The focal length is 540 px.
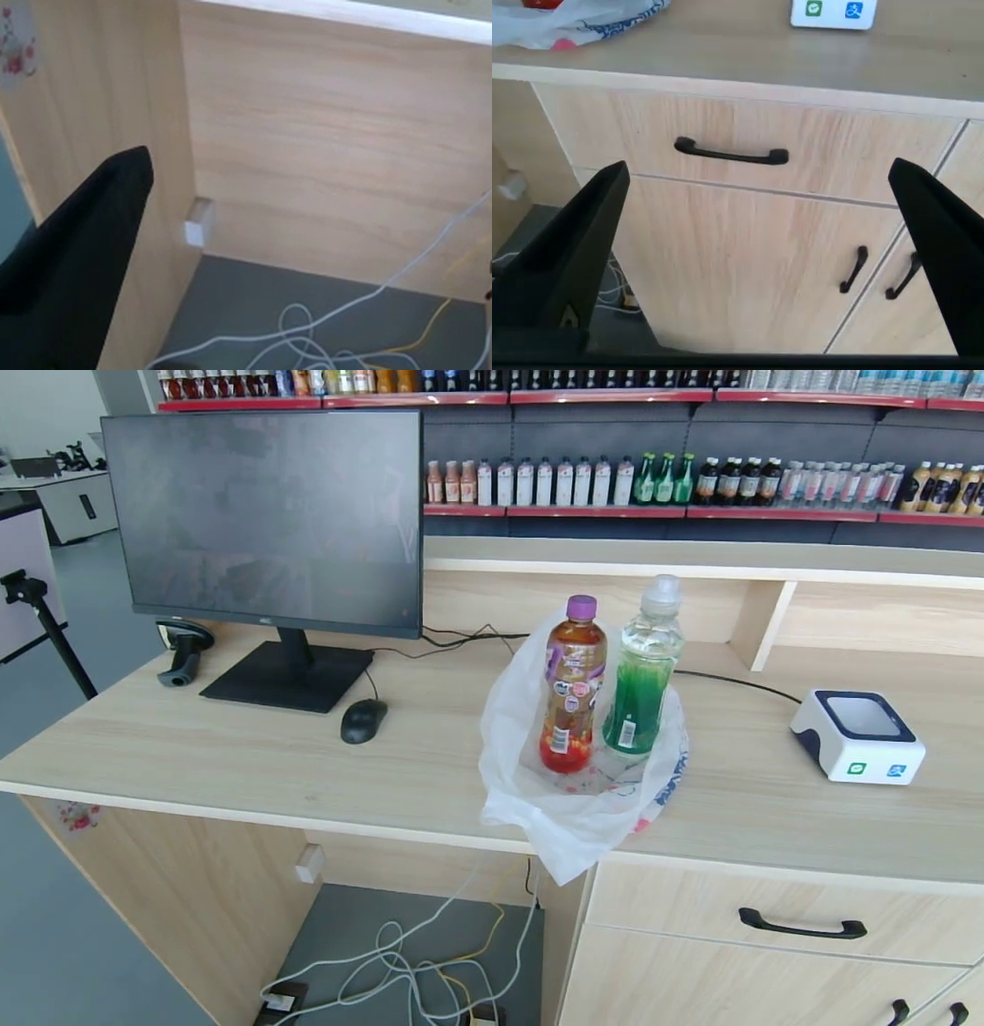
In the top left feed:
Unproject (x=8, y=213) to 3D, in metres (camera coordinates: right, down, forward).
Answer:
(-0.632, 0.077, 1.588)

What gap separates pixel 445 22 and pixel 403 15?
0.033 metres

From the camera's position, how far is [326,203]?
3.968ft

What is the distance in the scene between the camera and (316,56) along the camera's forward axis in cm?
98.2

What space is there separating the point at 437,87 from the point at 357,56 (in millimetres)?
159

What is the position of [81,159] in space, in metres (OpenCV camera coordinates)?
(-0.221, -0.035, 0.789)

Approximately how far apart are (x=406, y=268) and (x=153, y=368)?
0.623m

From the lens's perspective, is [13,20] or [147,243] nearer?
[13,20]

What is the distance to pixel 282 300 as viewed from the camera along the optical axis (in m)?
1.322

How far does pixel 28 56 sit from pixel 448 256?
3.135 ft

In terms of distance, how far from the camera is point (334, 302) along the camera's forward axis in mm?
1310

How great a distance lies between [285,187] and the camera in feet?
3.975

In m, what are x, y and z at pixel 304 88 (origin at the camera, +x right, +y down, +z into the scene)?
(0.119, -0.184, 1.032)

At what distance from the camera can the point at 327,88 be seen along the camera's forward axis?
1.022m

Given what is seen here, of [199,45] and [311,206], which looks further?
[311,206]

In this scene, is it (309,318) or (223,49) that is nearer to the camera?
(223,49)

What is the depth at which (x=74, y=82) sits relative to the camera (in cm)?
73.3

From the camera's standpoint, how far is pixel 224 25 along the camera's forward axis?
3.254 feet

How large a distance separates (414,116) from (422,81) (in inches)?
3.13

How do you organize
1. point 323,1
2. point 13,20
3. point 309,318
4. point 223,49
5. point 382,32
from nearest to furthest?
point 323,1
point 13,20
point 382,32
point 223,49
point 309,318

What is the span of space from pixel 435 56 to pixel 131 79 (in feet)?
1.688

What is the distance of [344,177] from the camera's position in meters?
1.150

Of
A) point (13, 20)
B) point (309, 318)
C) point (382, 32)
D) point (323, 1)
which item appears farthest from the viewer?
point (309, 318)
